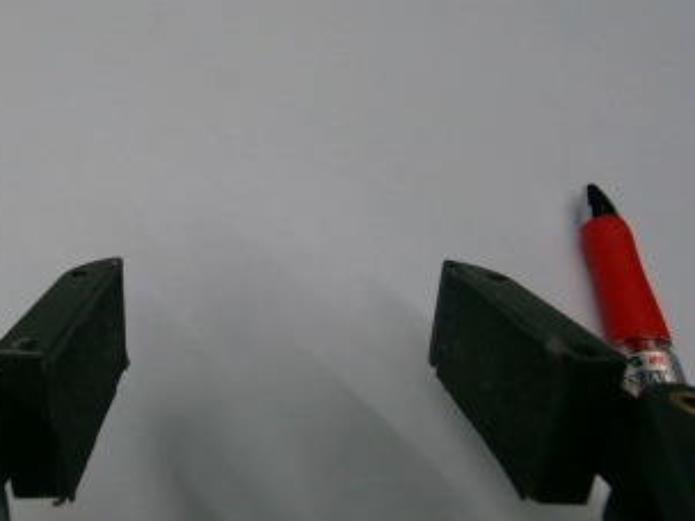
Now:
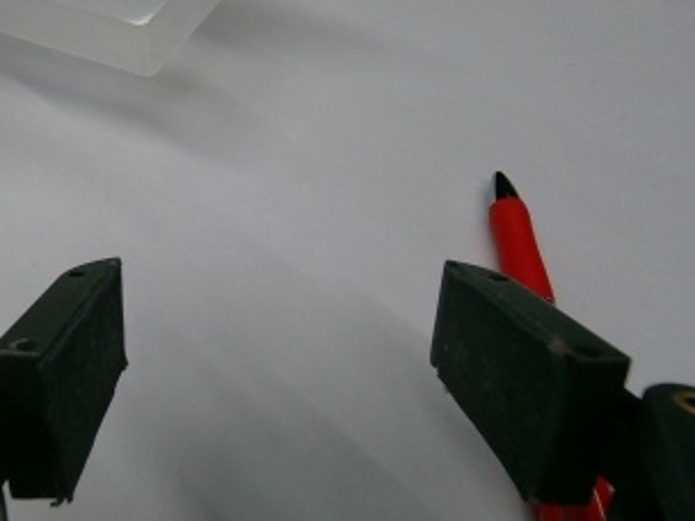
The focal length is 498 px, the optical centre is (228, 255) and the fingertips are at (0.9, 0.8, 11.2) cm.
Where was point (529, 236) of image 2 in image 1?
[632, 258]
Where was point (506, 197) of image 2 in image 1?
[602, 214]
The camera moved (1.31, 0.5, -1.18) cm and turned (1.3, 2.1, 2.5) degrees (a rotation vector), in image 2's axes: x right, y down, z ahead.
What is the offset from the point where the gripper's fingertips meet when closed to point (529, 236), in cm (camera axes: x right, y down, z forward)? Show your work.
In image 1: (632, 258)
Lens distortion: small
Without the rotation = (632, 258) rotated by (-1.3, -2.1, -2.5) degrees = (603, 252)
Parallax in x = 603 - 529 = 74 px
Pixels from centre = 603 - 228 = 375 px
Depth = (focal length × move right - pixels from centre × move ahead) / parallax = (498 × 1.31 - 375 × (-1.18)) / 74 = (652.38 - (-442.5)) / 74 = 1094.88 / 74 = 14.8 cm
Right of the camera = (x - centre x) × depth / focal length = (529 - 228) × 14.8 / 498 = 8.9 cm
Down from the camera = (y - centre y) × depth / focal length = (236 - 255) × 14.8 / 498 = -0.6 cm
Offset = (right, down, depth) - fingertips = (8.9, -0.6, 14.8) - (0.9, 0.8, 11.2) = (8.0, -1.4, 3.6) cm
Between the fingers? no
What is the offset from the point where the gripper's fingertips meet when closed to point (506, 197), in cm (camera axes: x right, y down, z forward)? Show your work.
In image 1: (602, 214)
Lens distortion: small
Without the rotation = (602, 214) rotated by (-1.3, -2.1, -2.5) degrees = (572, 211)
Parallax in x = 572 - 506 = 66 px
Pixels from centre = 572 - 228 = 344 px
Depth = (focal length × move right - pixels from centre × move ahead) / parallax = (498 × 1.31 - 344 × (-1.18)) / 66 = (652.38 - (-405.92)) / 66 = 1058.3 / 66 = 16.0 cm
Right of the camera = (x - centre x) × depth / focal length = (506 - 228) × 16.0 / 498 = 8.9 cm
Down from the camera = (y - centre y) × depth / focal length = (197 - 255) × 16.0 / 498 = -1.9 cm
Offset = (right, down, depth) - fingertips = (8.9, -1.9, 16.0) - (0.9, 0.8, 11.2) = (8.0, -2.7, 4.8) cm
Between the fingers? no
